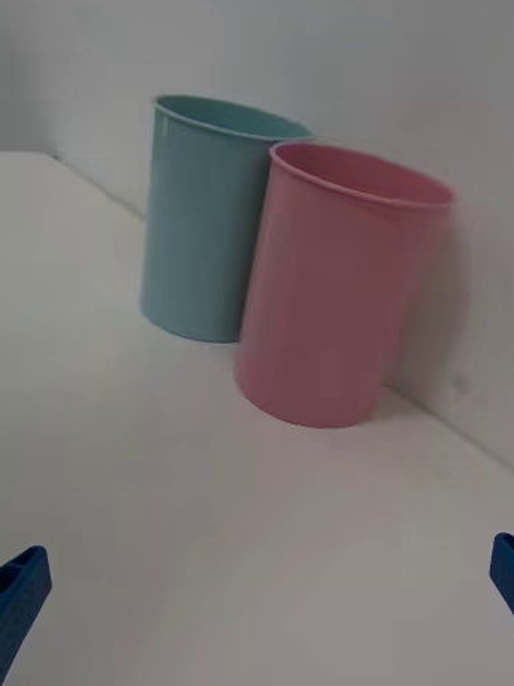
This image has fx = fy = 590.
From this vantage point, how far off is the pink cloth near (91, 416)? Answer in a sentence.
The camera can't see the pink cloth from here.
Find the distance between the light blue bin near (206, 226) and the camera. Tell me briefly.
About 59 cm.
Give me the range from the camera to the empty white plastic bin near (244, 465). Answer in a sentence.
I can't answer that: there isn't an empty white plastic bin in the photo.
